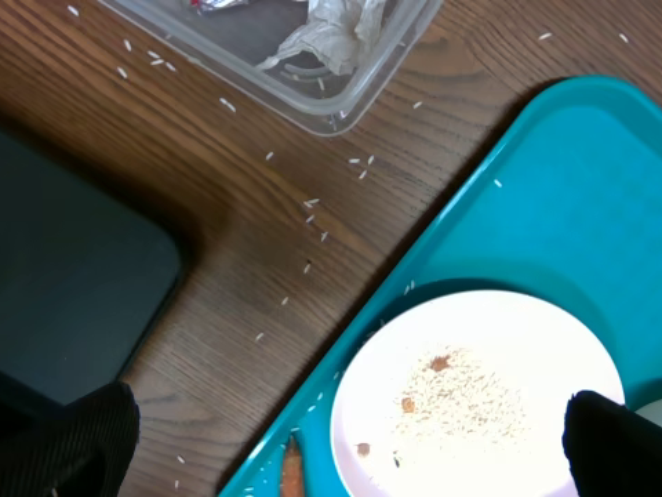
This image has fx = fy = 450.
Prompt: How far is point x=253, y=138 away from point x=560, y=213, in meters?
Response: About 0.193 meters.

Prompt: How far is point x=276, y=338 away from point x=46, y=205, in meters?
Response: About 0.161 meters.

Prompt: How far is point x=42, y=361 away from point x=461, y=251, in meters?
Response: About 0.280 meters.

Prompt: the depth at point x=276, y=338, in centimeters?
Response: Maybe 29.5 centimeters.

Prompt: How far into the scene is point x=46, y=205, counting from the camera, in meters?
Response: Around 0.276 meters.

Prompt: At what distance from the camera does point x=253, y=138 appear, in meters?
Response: The depth is 0.270 meters.

